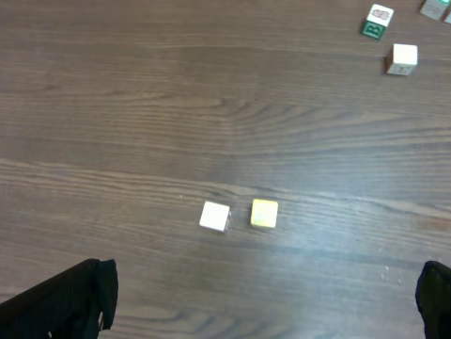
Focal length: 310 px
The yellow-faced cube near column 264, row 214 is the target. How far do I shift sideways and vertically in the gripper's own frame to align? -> 1.1 cm to the right, then 13.4 cm down
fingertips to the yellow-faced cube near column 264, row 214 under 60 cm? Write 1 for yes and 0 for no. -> 1
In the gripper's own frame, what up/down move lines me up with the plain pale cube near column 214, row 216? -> 13.7 cm down
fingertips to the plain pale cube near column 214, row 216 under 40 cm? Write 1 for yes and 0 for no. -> 1
